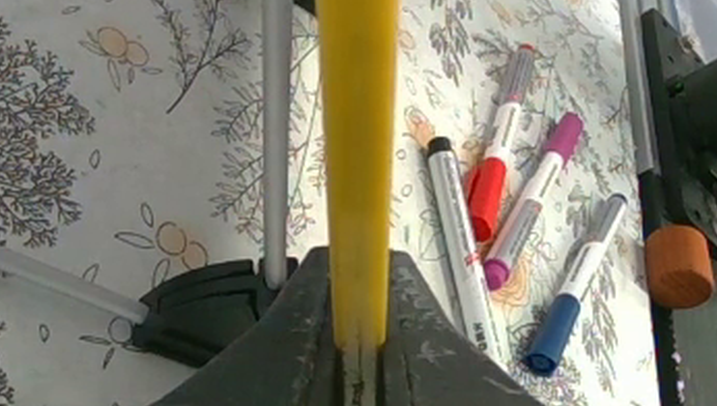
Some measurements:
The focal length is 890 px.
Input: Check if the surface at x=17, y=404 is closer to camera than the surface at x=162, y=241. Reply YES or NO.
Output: YES
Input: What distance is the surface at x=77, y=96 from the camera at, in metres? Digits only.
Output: 0.236
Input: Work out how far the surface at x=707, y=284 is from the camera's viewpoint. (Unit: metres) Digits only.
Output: 0.420
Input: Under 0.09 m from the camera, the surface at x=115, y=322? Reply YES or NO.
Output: NO
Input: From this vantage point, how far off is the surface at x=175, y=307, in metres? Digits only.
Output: 0.217
